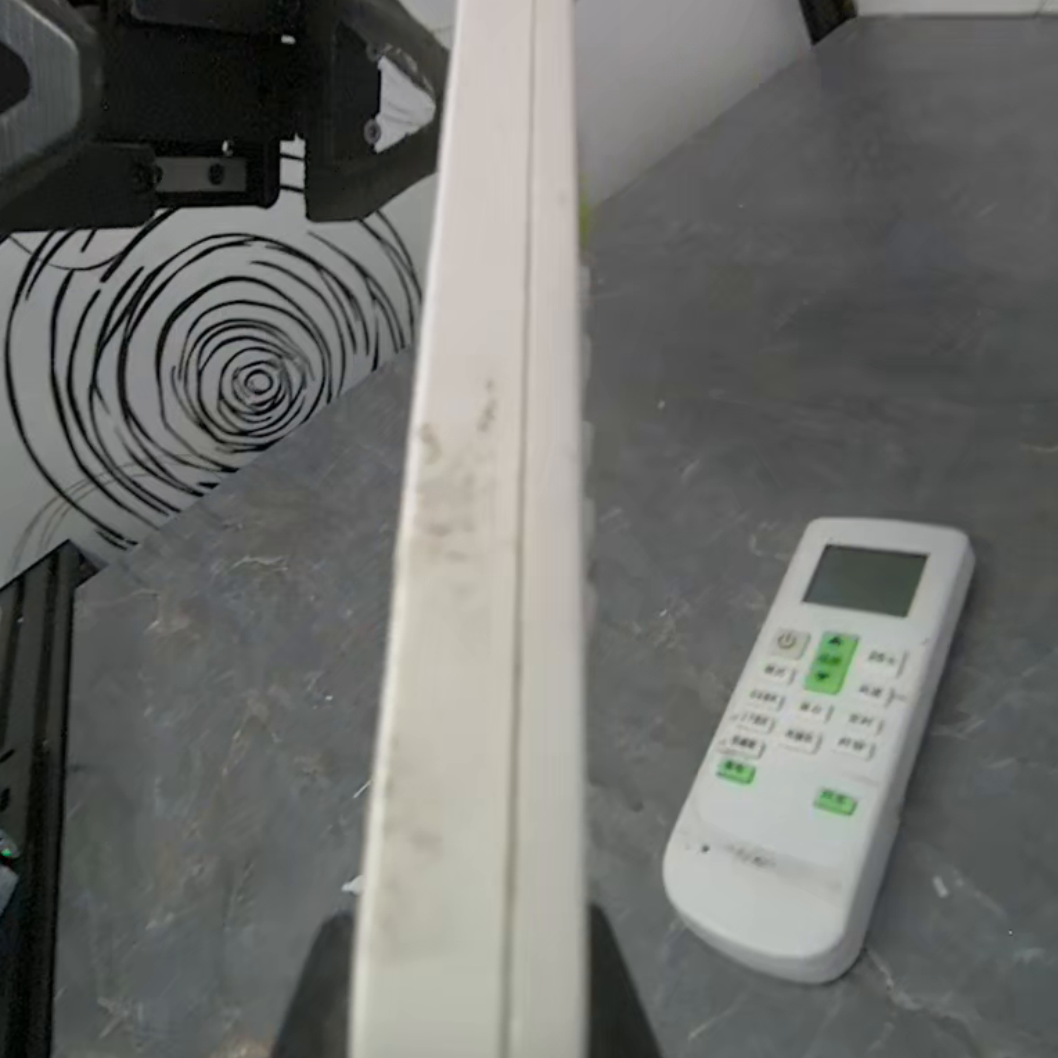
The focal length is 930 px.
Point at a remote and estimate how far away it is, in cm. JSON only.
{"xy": [787, 821], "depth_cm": 26.6}
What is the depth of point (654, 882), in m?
0.292
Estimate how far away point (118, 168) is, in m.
0.235
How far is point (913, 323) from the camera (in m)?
0.422
